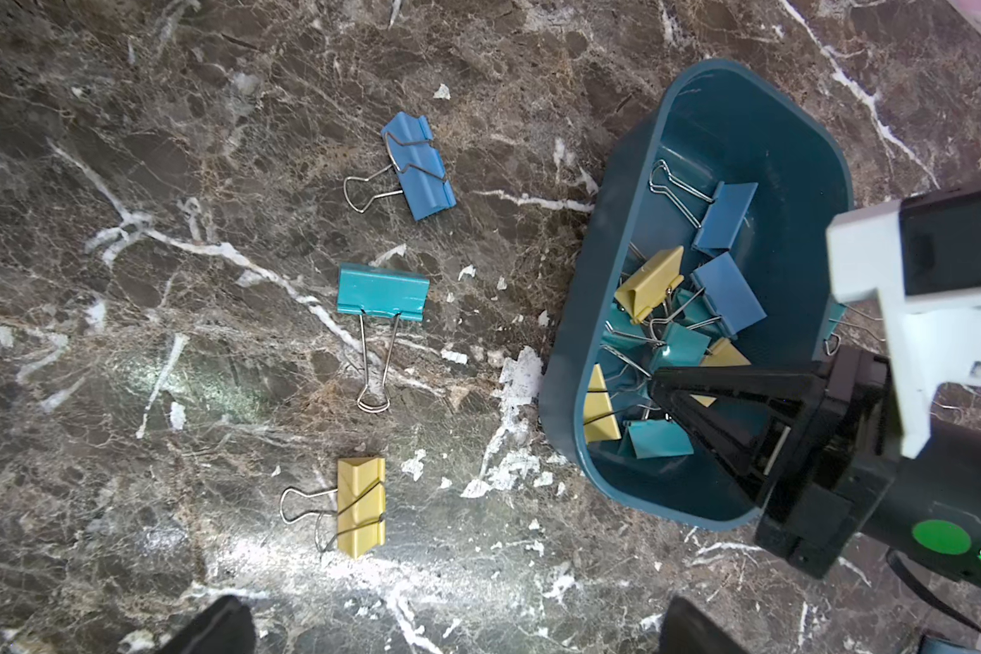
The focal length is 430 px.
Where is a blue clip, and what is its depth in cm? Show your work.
Location: (725, 291)
Edges: (707, 262), (746, 327)
Size in the image = sqrt((746 - 707)^2 + (327 - 262)^2) = 76 px
Actual size: about 5.0 cm
Distance = focal length * actual size / size in the image = 430 * 5.0 / 76 = 28.3 cm
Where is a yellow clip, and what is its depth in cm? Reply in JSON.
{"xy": [644, 291], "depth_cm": 28.2}
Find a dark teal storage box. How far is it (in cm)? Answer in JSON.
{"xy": [728, 130], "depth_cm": 28.1}
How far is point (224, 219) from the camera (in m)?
0.229
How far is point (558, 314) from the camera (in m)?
0.292
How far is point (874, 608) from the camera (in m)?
0.416
